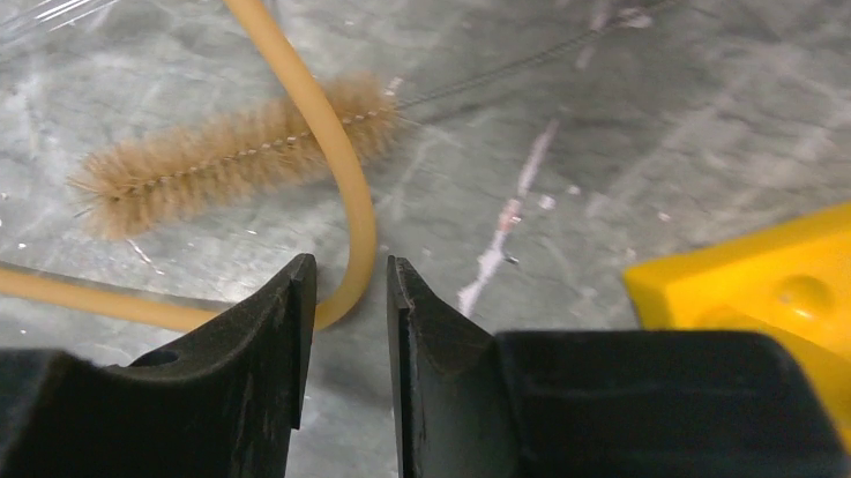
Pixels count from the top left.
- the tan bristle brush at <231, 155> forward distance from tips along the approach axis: 3 centimeters.
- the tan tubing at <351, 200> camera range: 15 centimeters.
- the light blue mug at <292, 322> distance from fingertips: Not in the image.
